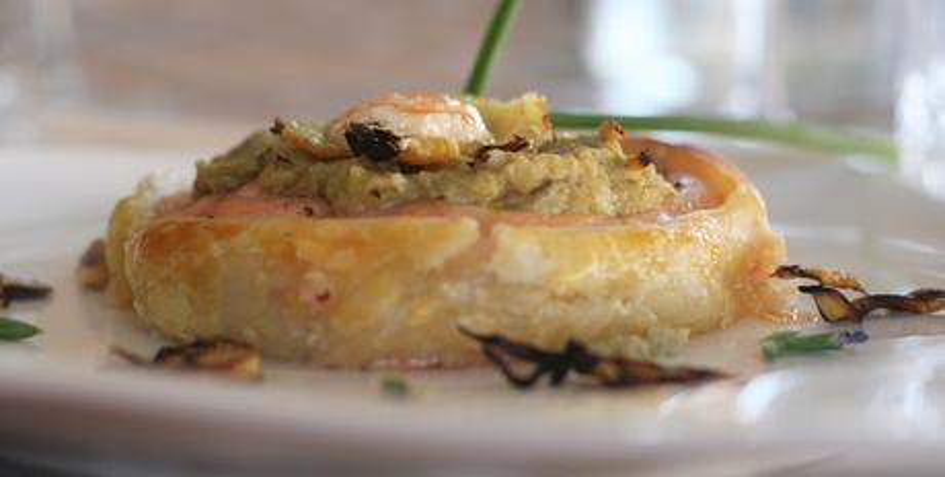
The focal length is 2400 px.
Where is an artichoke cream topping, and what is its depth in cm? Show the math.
Pixel: (442, 161)
Endpoints: (204, 161), (652, 165)
Apparent size = sqrt((652 - 204)**2 + (165 - 161)**2) = 448 px
Physical size ~ 6.6 cm
Depth = focal length * physical size / apparent size = 2400 * 6.6 / 448 = 35.4 cm
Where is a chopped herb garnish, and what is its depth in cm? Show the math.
Pixel: (808, 342)
Endpoints: (763, 346), (867, 336)
Apparent size = sqrt((867 - 763)**2 + (346 - 336)**2) = 104 px
Physical size ~ 1.5 cm
Depth = focal length * physical size / apparent size = 2400 * 1.5 / 104 = 34.6 cm
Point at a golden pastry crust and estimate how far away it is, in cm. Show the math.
Pixel: (455, 274)
Endpoints: (116, 286), (781, 255)
Apparent size = sqrt((781 - 116)**2 + (286 - 255)**2) = 666 px
Physical size ~ 9.5 cm
Depth = focal length * physical size / apparent size = 2400 * 9.5 / 666 = 34.2 cm
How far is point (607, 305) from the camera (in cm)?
34.3
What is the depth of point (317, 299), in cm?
33.8
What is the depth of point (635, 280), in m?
0.35
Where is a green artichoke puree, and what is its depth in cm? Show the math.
Pixel: (463, 181)
Endpoints: (200, 169), (672, 190)
Apparent size = sqrt((672 - 200)**2 + (190 - 169)**2) = 472 px
Physical size ~ 6.9 cm
Depth = focal length * physical size / apparent size = 2400 * 6.9 / 472 = 35.1 cm
